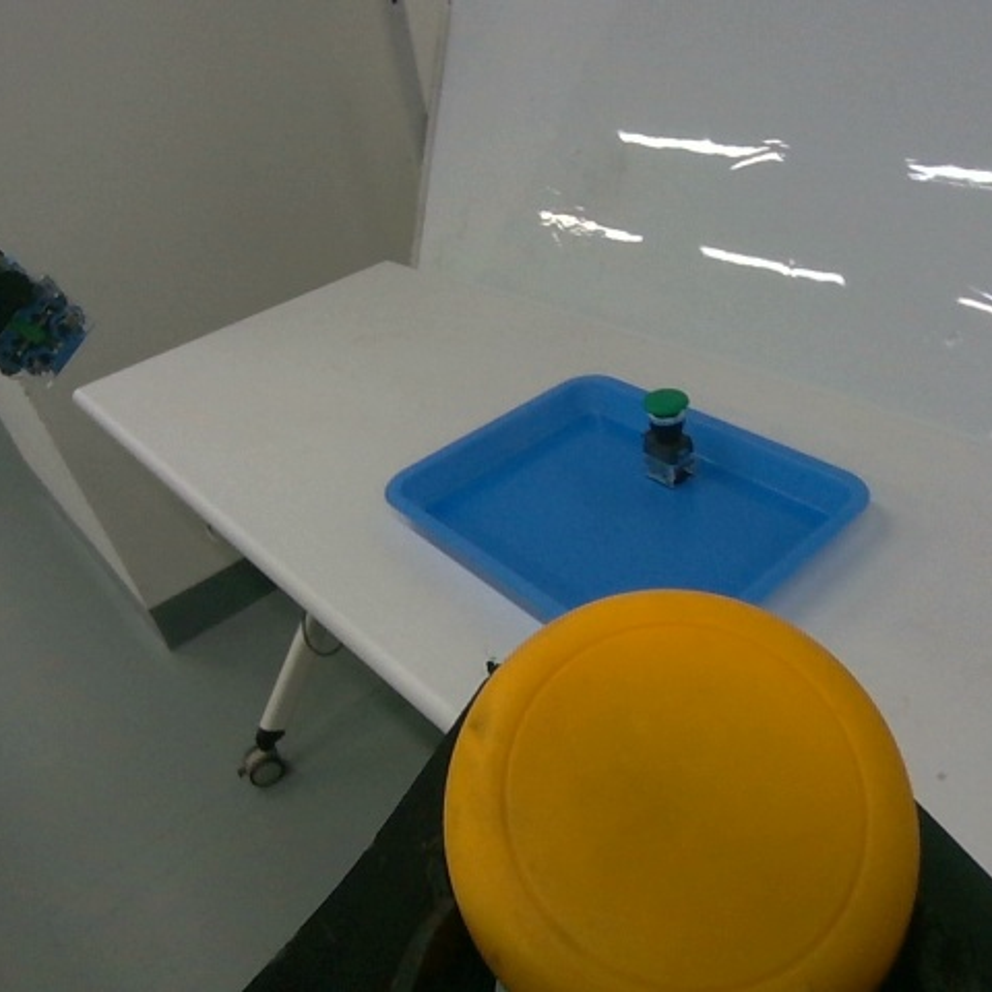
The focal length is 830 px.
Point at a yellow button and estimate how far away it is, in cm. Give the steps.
Location: (680, 811)
Edges: (447, 791), (910, 791)
Span in pixels = 910 - 447 = 463 px
Physical span ≈ 3.8 cm
Distance = focal length * physical span / span in pixels = 830 * 3.8 / 463 = 6.8 cm
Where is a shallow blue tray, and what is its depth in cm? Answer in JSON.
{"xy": [542, 501], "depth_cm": 70.0}
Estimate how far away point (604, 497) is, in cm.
69.3
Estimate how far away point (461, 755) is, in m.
0.069
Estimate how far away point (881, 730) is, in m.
0.070
